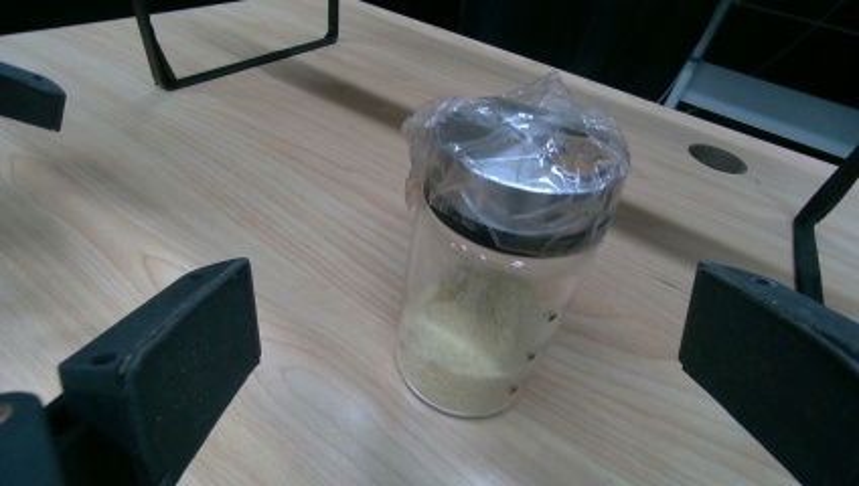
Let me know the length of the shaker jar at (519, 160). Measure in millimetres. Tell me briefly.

The estimated length of the shaker jar at (519, 160) is 115 mm.

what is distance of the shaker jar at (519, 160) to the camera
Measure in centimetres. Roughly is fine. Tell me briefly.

Seen from the camera, the shaker jar at (519, 160) lies at a depth of 11 cm.

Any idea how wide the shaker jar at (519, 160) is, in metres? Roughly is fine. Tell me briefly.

To fit around the shaker jar at (519, 160), the fingers should spread 0.06 m.

